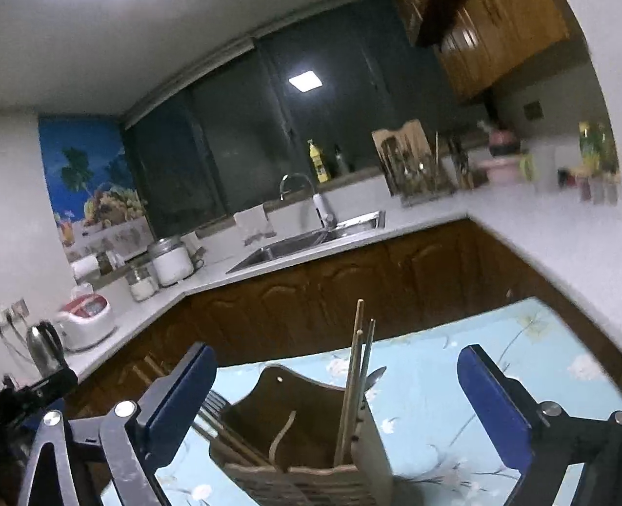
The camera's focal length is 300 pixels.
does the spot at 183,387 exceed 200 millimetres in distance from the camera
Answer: no
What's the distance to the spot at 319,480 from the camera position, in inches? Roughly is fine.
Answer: I'd say 8 inches.
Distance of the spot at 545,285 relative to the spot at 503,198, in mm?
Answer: Just about 690 millimetres.
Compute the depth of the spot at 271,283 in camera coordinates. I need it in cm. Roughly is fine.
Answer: 138 centimetres, roughly.
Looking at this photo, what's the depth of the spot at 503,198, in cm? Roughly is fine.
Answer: 102 centimetres or so.
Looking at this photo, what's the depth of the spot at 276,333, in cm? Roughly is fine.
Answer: 145 centimetres or so.
